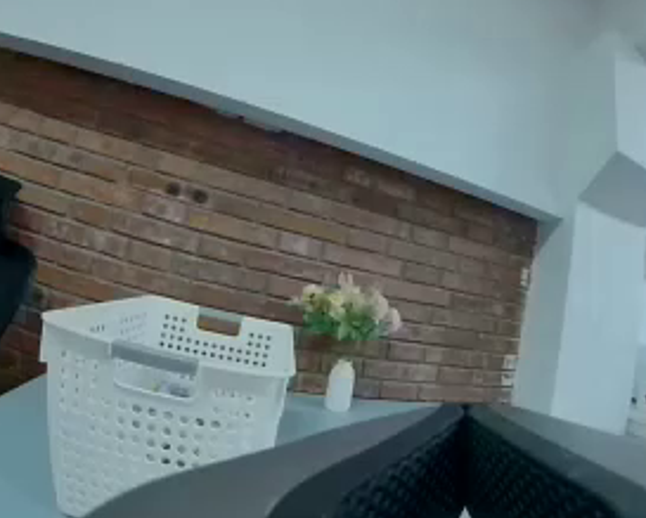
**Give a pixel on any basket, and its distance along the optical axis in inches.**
(164, 400), 13.0 in

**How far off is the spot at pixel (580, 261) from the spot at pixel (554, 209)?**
roughly 7.6 in

